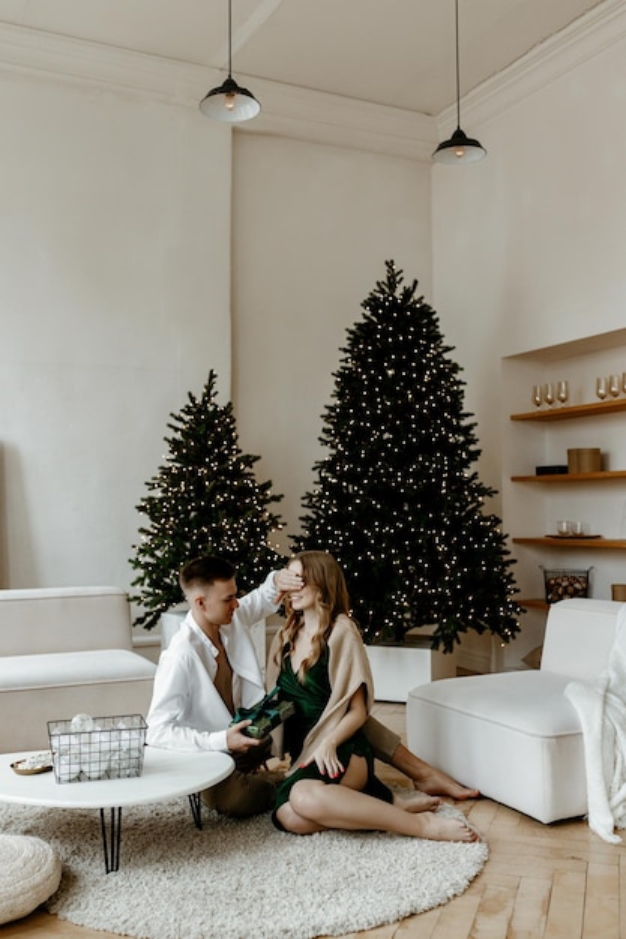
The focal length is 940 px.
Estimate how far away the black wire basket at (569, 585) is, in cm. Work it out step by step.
Edges: (543, 587), (590, 587)
True span ≈ 30.9 cm
Span in pixels = 590 - 543 = 47 px
Distance from the camera = focal length * true span / span in pixels = 940 * 30.9 / 47 = 618.0 cm
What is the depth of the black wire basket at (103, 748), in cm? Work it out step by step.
Edges: (49, 748), (145, 748)
True span ≈ 29.0 cm
Span in pixels = 145 - 49 = 96 px
Distance from the camera = focal length * true span / span in pixels = 940 * 29.0 / 96 = 284.0 cm
